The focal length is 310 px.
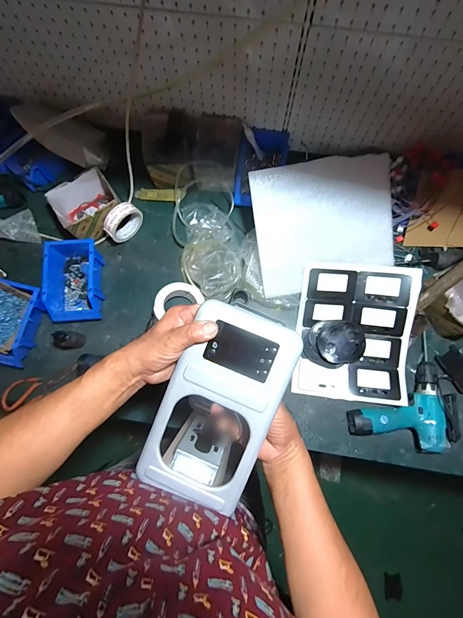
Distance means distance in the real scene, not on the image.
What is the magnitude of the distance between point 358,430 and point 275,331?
42.6cm

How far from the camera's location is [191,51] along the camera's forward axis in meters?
0.609

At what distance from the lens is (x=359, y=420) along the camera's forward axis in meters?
0.661

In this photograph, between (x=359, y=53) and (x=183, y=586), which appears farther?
(x=359, y=53)

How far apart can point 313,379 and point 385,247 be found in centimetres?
34.6

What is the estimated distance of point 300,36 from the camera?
55.2cm

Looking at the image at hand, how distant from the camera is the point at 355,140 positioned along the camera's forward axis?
2.491ft

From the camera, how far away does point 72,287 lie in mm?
757

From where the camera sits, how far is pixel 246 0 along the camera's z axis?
51.3 cm

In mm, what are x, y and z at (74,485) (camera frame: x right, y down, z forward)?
(-178, 199, 350)

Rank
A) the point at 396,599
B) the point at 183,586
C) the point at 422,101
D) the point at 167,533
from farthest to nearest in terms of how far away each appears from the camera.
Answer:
the point at 396,599 > the point at 422,101 > the point at 167,533 > the point at 183,586

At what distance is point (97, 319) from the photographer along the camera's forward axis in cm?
73.1

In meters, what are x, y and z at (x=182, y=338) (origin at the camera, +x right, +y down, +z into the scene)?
(-0.058, 0.035, 0.369)

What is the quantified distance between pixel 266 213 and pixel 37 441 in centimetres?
56.4

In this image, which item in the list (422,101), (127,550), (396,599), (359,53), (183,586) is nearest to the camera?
(183,586)

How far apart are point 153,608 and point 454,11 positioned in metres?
0.820

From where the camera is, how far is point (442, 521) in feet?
4.310

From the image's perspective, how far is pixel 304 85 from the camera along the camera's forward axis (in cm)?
64.2

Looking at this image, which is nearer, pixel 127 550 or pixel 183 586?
pixel 183 586

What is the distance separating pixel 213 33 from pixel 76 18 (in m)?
0.264

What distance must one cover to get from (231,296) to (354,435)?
0.427 m

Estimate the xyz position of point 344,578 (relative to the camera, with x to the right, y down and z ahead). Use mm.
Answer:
(127, 303, 348)

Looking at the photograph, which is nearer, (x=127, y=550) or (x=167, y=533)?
(x=127, y=550)
